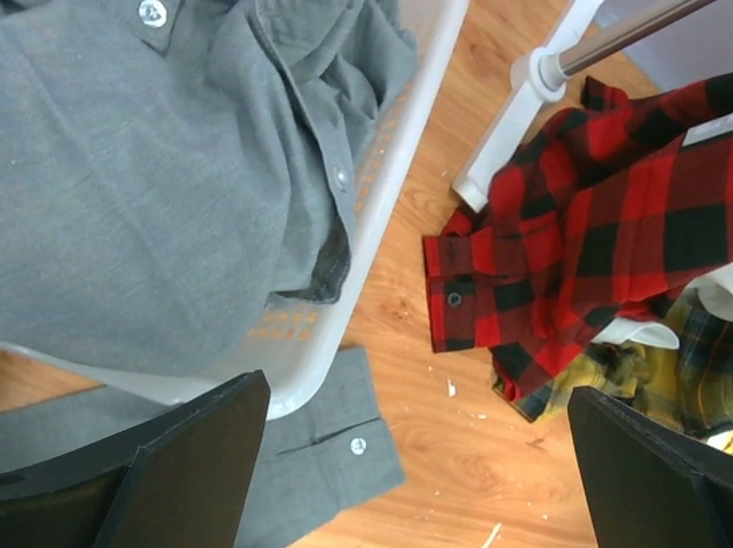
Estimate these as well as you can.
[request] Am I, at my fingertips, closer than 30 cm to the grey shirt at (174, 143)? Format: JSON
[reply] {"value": true}
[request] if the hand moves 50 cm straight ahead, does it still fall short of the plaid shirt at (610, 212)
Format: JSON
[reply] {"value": false}
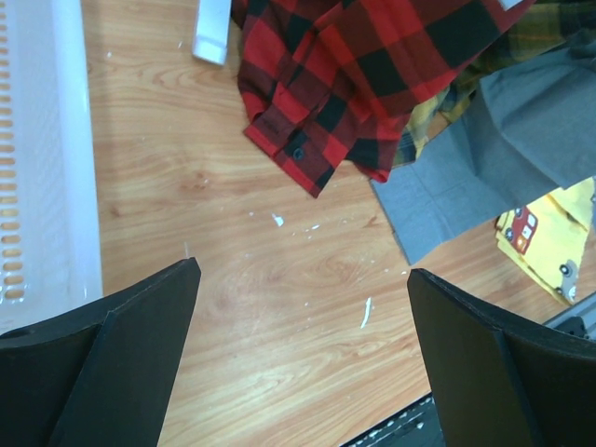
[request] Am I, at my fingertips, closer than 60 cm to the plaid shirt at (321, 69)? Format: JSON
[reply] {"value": true}
